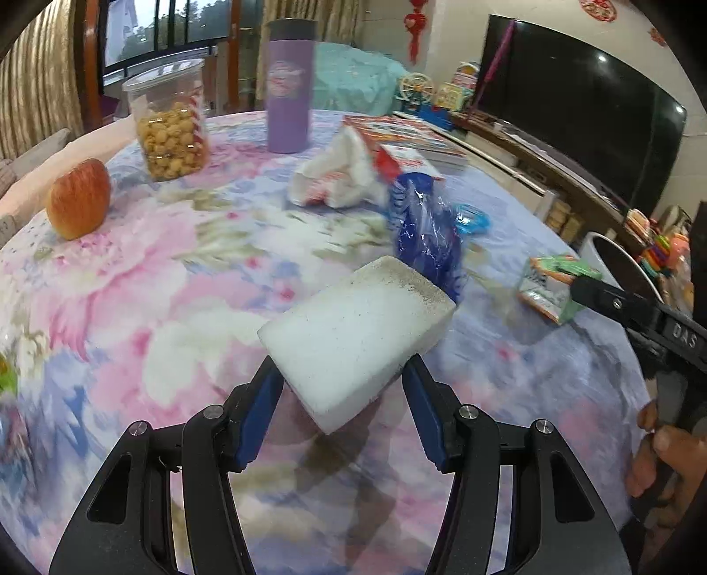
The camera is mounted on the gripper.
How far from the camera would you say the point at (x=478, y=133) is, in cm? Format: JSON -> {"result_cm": 113.8}
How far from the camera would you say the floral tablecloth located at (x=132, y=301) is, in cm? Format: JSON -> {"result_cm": 14.8}
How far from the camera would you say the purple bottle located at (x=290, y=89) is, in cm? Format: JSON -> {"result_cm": 26.5}
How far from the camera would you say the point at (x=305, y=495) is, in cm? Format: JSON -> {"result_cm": 9.5}
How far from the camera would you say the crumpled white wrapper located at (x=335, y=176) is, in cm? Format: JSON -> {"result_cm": 22.3}
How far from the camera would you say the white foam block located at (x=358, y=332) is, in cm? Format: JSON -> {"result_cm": 9.7}
